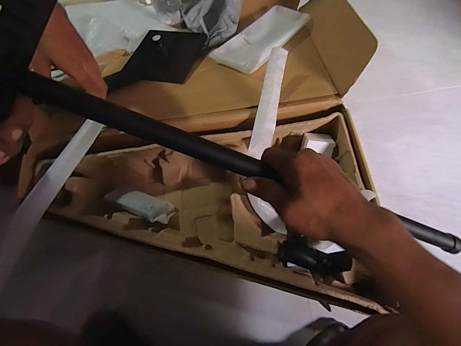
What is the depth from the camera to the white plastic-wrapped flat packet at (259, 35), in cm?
79.5
